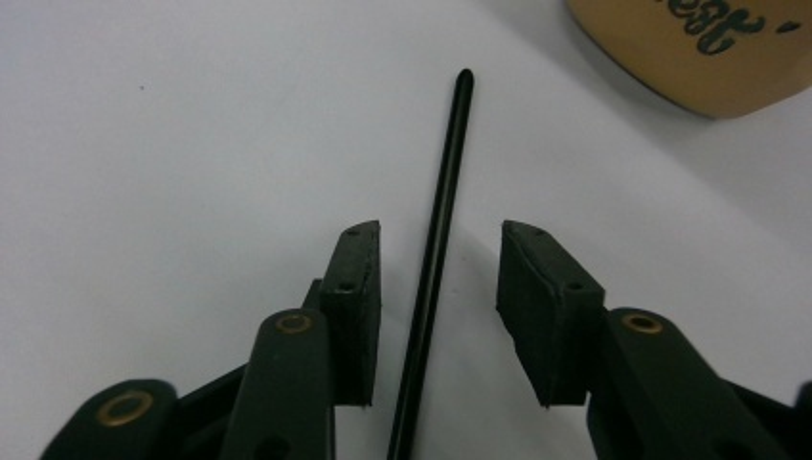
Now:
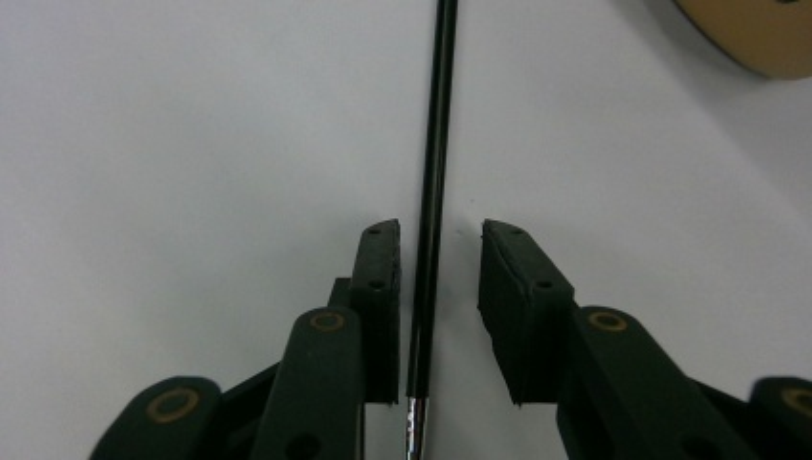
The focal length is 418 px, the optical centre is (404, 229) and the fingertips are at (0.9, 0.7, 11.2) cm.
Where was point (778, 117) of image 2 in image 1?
[731, 152]
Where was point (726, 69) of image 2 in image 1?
[675, 115]
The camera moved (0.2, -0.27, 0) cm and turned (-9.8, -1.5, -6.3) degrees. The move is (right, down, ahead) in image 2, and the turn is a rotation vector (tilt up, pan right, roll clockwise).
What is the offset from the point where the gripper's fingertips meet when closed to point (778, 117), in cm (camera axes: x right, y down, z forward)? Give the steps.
Match in image 1: (731, 152)
Lens distortion: small
With the camera's turn undone = (731, 152) rotated by (9.8, 1.5, 6.3) degrees = (774, 113)
Shift in x = 774 - 778 = -4 px, too small to triangulate
Depth: about 12.1 cm
Right of the camera = (x - centre x) * depth / focal length = (778 - 404) * 12.1 / 418 = 10.8 cm
Down from the camera = (y - centre y) * depth / focal length = (117 - 229) * 12.1 / 418 = -3.2 cm
From the fingertips = (right, down, depth) - fingertips = (10.8, -3.2, 12.1) - (0.9, 0.7, 11.2) = (9.9, -3.9, 0.9) cm
Is that point where the fingertips would close? no
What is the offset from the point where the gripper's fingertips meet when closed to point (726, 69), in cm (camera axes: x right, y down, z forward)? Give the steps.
Match in image 1: (675, 115)
Lens distortion: small
With the camera's turn undone = (675, 115) rotated by (9.8, 1.5, 6.3) degrees = (723, 65)
Shift in y = 65 - 69 = -4 px, too small to triangulate
Depth: about 12.1 cm
Right of the camera = (x - centre x) * depth / focal length = (726 - 404) * 12.1 / 418 = 9.3 cm
Down from the camera = (y - centre y) * depth / focal length = (69 - 229) * 12.1 / 418 = -4.6 cm
From the fingertips = (right, down, depth) - fingertips = (9.3, -4.6, 12.1) - (0.9, 0.7, 11.2) = (8.4, -5.3, 0.9) cm
Is that point where the fingertips would close? no
